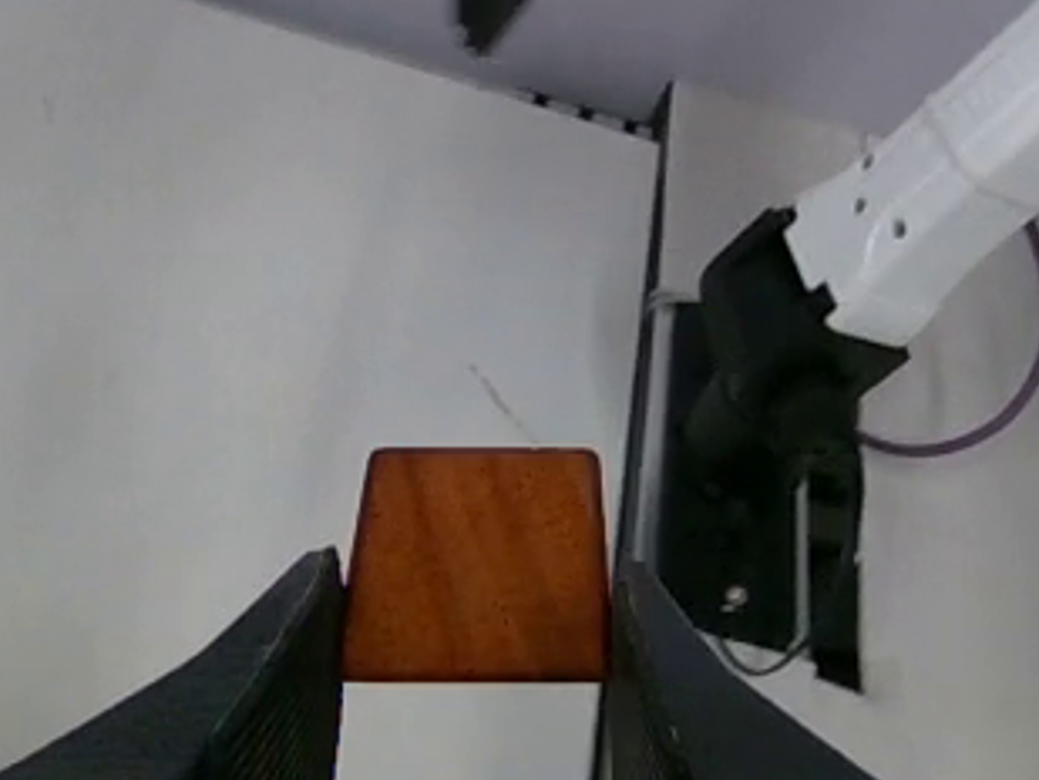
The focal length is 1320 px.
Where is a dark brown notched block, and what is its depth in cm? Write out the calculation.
Location: (475, 546)
Endpoints: (351, 566), (603, 566)
Apparent span = 603 − 351 = 252 px
Actual span ≈ 2.9 cm
Distance from the camera = focal length × actual span / apparent span = 1320 × 2.9 / 252 = 15.2 cm
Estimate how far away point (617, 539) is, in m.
0.639
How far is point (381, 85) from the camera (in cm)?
77.3
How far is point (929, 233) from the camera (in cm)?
50.2
